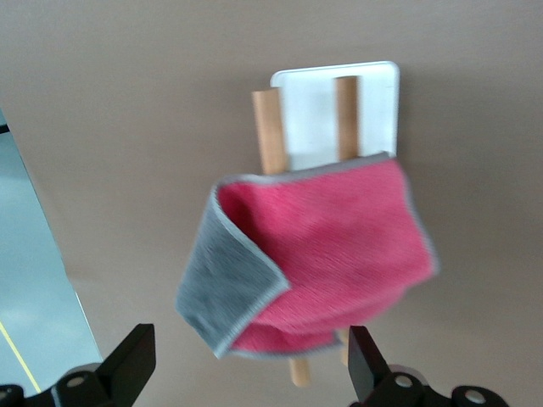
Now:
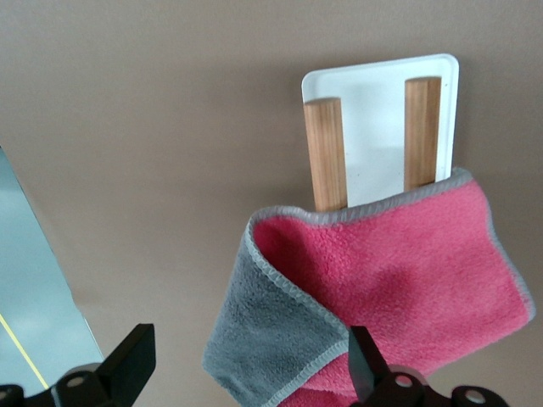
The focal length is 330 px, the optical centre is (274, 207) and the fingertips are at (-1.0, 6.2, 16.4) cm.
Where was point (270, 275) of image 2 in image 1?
[226, 225]
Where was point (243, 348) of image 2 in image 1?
[206, 288]
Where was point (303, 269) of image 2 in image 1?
[253, 222]
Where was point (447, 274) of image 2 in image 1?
[367, 230]
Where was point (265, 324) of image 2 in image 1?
[223, 267]
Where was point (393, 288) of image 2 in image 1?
[322, 238]
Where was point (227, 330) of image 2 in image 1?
[194, 272]
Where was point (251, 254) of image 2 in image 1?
[214, 209]
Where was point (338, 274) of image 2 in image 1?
[278, 224]
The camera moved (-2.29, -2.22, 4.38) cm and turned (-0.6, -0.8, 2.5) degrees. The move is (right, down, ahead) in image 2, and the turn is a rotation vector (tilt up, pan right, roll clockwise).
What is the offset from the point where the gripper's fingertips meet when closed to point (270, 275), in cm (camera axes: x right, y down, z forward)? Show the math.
Match in image 1: (226, 225)
Lens distortion: small
With the camera's turn undone = (226, 225) rotated by (0.6, 0.8, -2.5) degrees = (231, 223)
Shift in y = 223 - 275 = -52 px
Pixels from centre = 223 - 207 = 16 px
Depth = (focal length × move down - pixels from centre × move ahead) / shift = (330 × (-2.22) - 16 × 4.38) / (-52) = (-732.6 - 70.08) / (-52) = -802.68 / (-52) = 15.4 cm
Right of the camera = (x - centre x) × depth / focal length = (270 - 274) × 15.4 / 330 = -0.2 cm
Down from the camera = (y - centre y) × depth / focal length = (275 - 207) × 15.4 / 330 = 3.2 cm
Offset = (right, down, depth) - fingertips = (-0.2, 3.2, 15.4) - (-1.0, 6.2, 16.4) = (0.8, -3.0, -1.0) cm
Between the fingers? no
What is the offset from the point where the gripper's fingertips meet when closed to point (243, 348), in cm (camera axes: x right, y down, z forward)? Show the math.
Match in image 1: (206, 288)
Lens distortion: small
With the camera's turn undone = (206, 288) rotated by (0.6, 0.8, -2.5) degrees = (214, 287)
Shift in y = 287 - 348 = -61 px
Pixels from centre = 287 - 207 = 80 px
Depth = (focal length × move down - pixels from centre × move ahead) / shift = (330 × (-2.22) - 80 × 4.38) / (-61) = (-732.6 - 350.4) / (-61) = -1083 / (-61) = 17.8 cm
Right of the camera = (x - centre x) × depth / focal length = (243 - 274) × 17.8 / 330 = -1.7 cm
Down from the camera = (y - centre y) × depth / focal length = (348 - 207) × 17.8 / 330 = 7.6 cm
Offset = (right, down, depth) - fingertips = (-1.7, 7.6, 17.8) - (-1.0, 6.2, 16.4) = (-0.7, 1.4, 1.4) cm
Between the fingers? maybe
